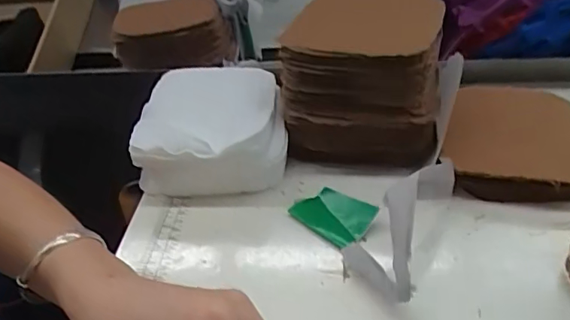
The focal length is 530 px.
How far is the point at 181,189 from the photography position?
1.420 feet

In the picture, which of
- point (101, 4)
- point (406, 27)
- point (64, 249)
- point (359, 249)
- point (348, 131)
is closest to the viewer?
point (64, 249)

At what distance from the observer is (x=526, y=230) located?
38.4 centimetres

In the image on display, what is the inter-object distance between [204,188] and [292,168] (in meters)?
0.081

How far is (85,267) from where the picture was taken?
0.287 metres

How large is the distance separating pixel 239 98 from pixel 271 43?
26.9 centimetres

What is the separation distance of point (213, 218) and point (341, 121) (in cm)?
13.0

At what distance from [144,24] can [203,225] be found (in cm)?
30.5

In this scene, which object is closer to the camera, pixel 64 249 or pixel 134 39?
pixel 64 249

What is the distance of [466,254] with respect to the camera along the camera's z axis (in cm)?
38.2

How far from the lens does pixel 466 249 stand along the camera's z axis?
0.383 meters

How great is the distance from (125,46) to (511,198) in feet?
1.418

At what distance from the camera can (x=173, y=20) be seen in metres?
0.596

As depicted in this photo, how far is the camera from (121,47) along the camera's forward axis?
0.599m

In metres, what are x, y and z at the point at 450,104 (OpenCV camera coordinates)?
(0.136, -0.045, 0.432)

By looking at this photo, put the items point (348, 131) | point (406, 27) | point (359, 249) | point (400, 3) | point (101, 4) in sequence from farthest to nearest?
1. point (101, 4)
2. point (406, 27)
3. point (400, 3)
4. point (348, 131)
5. point (359, 249)

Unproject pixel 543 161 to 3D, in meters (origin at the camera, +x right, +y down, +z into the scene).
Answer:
(0.225, 0.001, 0.458)

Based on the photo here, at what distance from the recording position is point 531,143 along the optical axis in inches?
17.94

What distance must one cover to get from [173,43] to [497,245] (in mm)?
386

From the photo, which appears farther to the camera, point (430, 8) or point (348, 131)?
point (430, 8)

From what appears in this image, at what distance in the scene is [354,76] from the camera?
405 millimetres

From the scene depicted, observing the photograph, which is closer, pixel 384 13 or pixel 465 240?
pixel 465 240

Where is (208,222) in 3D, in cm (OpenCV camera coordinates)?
(-6.0, 4.9, 41.2)
